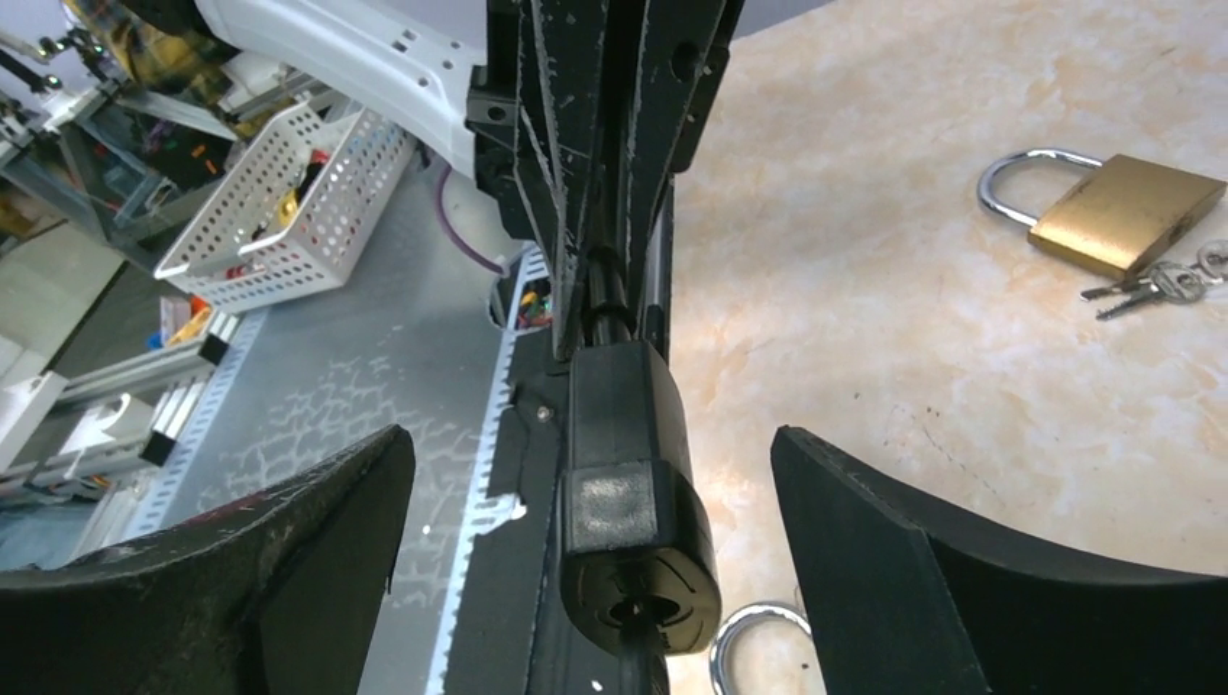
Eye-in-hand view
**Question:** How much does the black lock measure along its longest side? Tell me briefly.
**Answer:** Roughly 5.0 cm.

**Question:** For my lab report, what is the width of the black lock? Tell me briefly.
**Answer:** Something like 2.3 cm.

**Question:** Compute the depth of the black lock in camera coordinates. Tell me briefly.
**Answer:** It's 9.9 cm away.

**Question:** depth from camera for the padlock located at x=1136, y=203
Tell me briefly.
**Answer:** Roughly 30.4 cm from the viewpoint.

